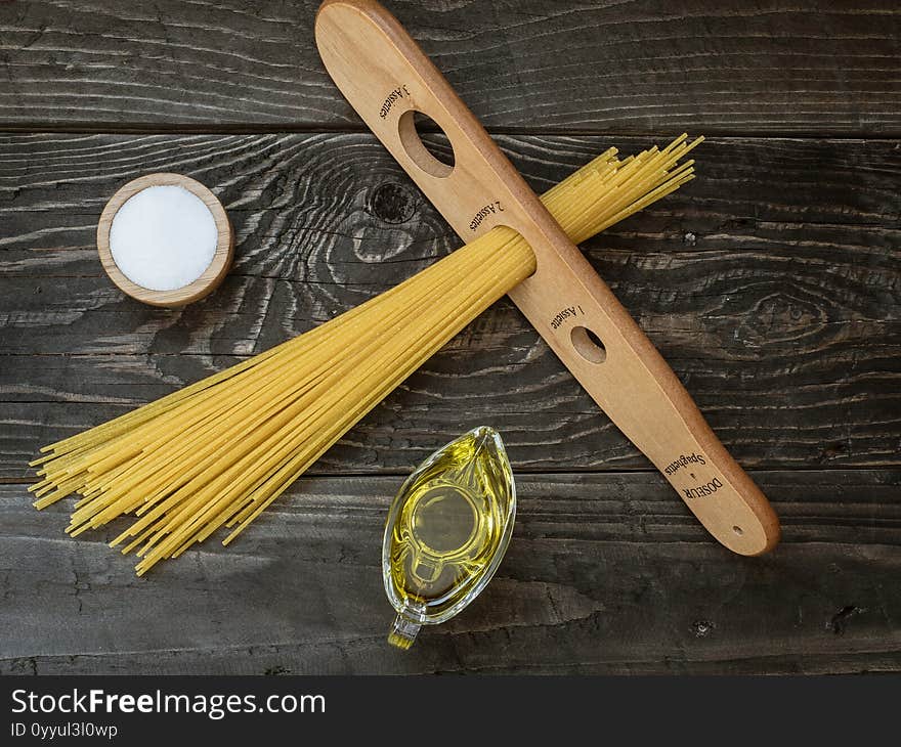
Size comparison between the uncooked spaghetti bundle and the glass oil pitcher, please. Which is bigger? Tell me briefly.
The uncooked spaghetti bundle.
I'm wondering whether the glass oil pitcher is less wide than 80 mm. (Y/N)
Y
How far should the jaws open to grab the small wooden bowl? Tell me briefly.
48 mm, roughly.
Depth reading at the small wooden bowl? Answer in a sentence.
The depth is 547 mm.
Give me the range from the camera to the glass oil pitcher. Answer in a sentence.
The glass oil pitcher sits about 550 mm away.
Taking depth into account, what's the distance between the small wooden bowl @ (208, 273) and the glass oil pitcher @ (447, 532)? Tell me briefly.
approx 123 mm
